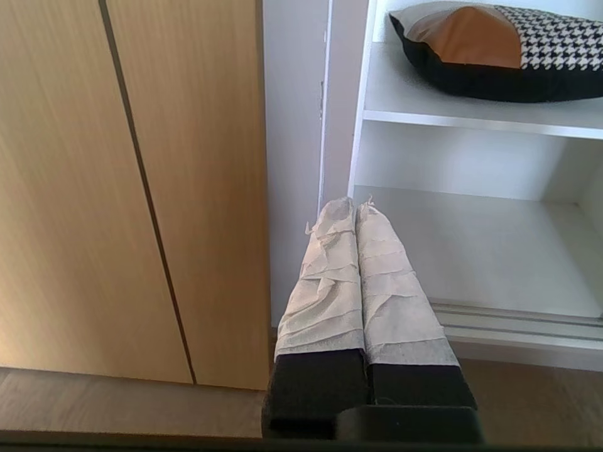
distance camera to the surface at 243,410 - 87.3 cm
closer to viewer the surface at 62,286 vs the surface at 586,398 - the surface at 62,286
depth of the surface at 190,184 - 56.8 cm
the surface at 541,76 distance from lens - 70.8 cm
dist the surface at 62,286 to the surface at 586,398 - 111.6 cm
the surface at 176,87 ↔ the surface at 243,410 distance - 68.1 cm
